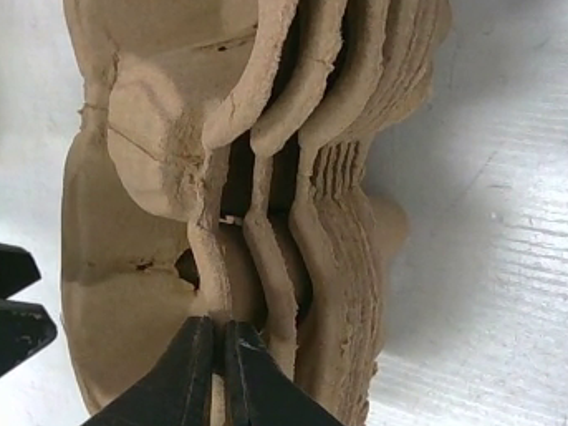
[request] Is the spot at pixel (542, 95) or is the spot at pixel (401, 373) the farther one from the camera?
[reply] spot at pixel (401, 373)
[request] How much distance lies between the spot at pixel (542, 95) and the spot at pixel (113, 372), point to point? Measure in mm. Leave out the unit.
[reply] 160
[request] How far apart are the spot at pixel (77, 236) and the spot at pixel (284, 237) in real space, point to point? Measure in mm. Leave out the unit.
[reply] 82
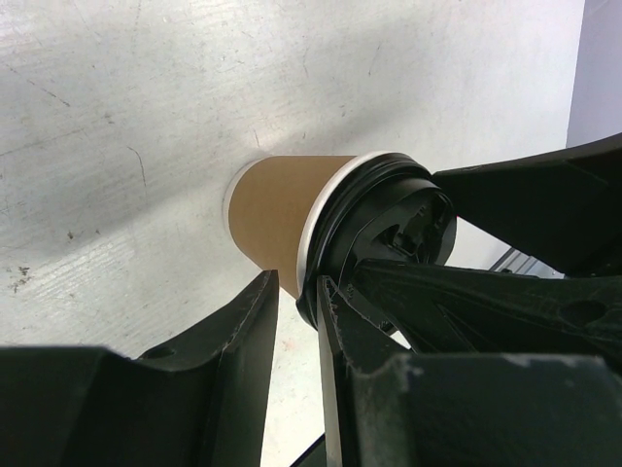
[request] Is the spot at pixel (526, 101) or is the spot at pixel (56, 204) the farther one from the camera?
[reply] spot at pixel (526, 101)
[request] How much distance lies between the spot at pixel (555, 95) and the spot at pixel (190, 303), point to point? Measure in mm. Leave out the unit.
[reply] 510
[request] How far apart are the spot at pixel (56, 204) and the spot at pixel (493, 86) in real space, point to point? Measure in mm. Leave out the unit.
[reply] 388
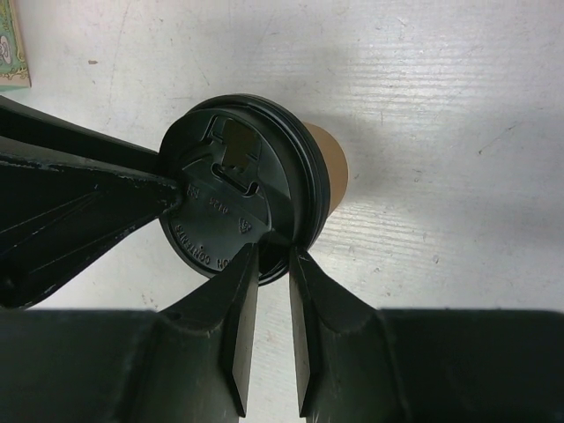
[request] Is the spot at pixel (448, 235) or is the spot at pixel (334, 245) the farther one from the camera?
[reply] spot at pixel (334, 245)
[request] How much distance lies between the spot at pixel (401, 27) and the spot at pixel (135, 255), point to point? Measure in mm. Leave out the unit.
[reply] 299
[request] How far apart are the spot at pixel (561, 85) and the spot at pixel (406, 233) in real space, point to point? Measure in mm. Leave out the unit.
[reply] 108
